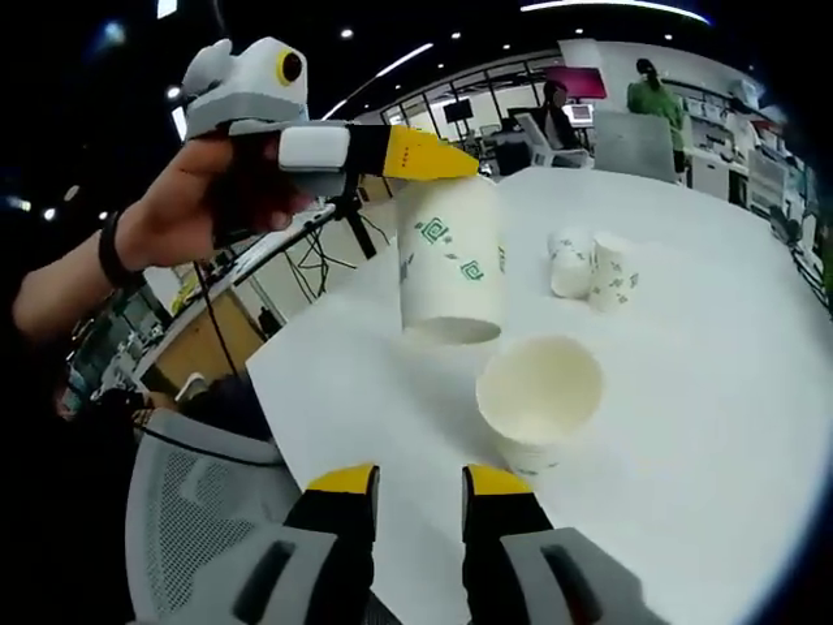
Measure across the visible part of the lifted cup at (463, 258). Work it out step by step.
Physical span ≈ 5.4 cm
Edges: (398, 262), (502, 257)
Span in pixels = √((502 − 398)² + (262 − 257)²) = 104 px
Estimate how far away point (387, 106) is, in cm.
454.1
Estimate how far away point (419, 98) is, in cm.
417.2
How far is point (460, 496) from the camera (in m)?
0.19
